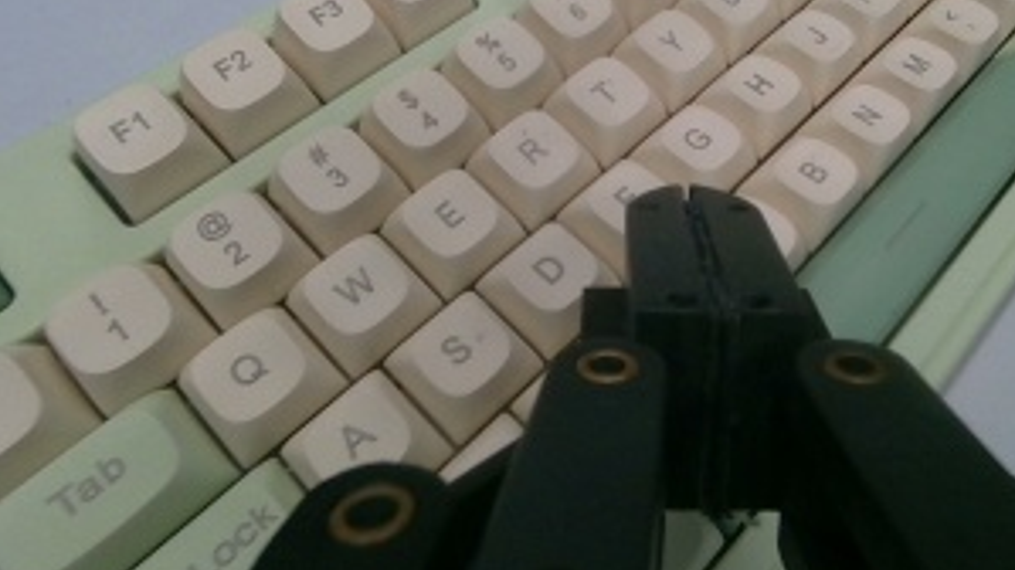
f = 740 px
To grasp the key located at (534, 164), the gripper must open about 1.7 cm.
The depth of the key located at (534, 164) is 13.0 cm.
